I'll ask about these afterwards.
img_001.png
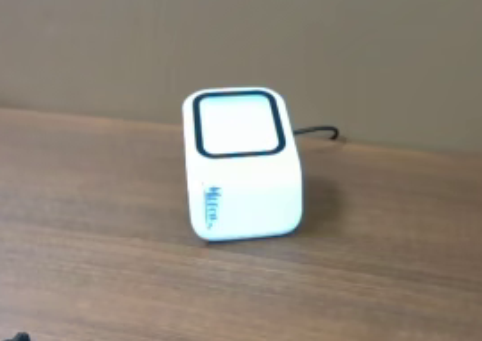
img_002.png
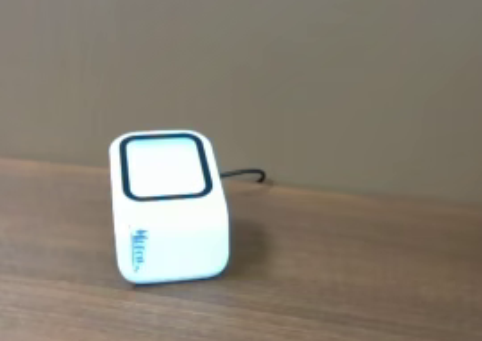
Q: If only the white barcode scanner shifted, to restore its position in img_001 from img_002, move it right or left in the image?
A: Right.
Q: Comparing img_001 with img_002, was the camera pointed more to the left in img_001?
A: Yes.
